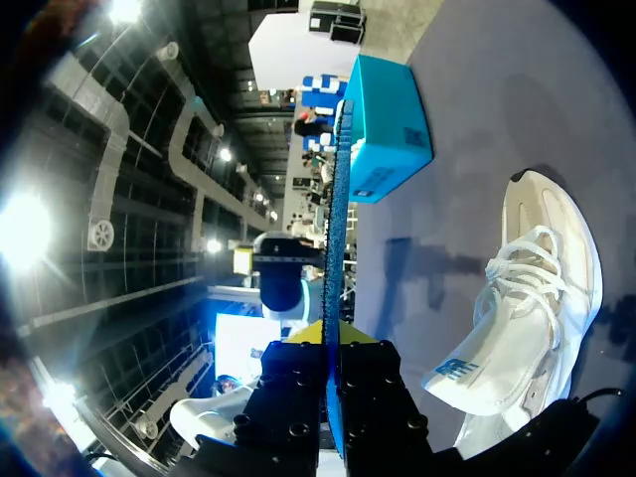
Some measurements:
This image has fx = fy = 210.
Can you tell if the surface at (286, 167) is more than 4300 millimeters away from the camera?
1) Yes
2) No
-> 1
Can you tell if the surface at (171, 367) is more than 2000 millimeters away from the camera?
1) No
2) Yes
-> 2
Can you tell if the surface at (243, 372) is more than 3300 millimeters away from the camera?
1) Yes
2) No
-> 2
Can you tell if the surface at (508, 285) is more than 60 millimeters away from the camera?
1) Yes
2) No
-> 1
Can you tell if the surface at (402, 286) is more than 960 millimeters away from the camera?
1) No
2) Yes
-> 1
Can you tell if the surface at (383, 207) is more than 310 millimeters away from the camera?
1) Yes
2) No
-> 1
